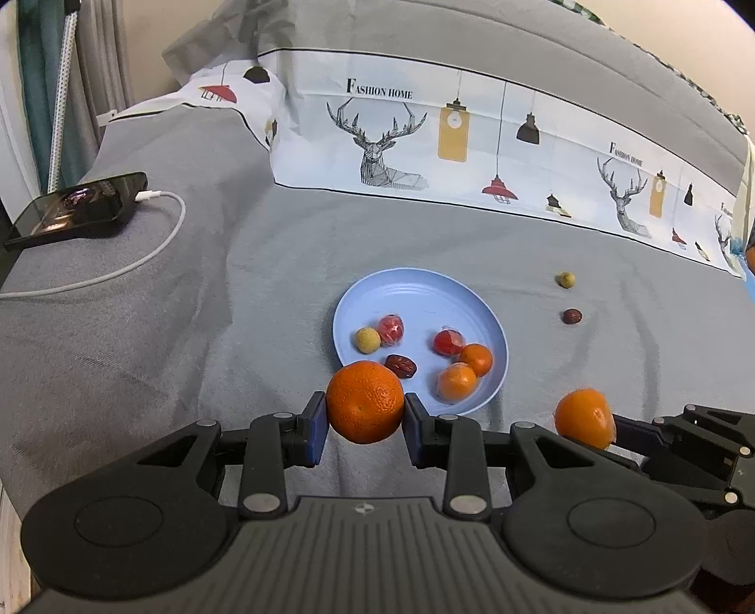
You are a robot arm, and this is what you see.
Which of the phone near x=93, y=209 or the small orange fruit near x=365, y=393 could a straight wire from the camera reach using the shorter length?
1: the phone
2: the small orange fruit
2: the small orange fruit
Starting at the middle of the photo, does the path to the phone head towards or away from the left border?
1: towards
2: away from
1: towards
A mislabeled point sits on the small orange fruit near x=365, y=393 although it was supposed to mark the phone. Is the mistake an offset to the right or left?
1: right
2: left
1: right
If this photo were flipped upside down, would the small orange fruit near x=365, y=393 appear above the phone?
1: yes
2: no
1: yes
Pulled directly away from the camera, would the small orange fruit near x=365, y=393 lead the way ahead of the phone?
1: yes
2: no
2: no
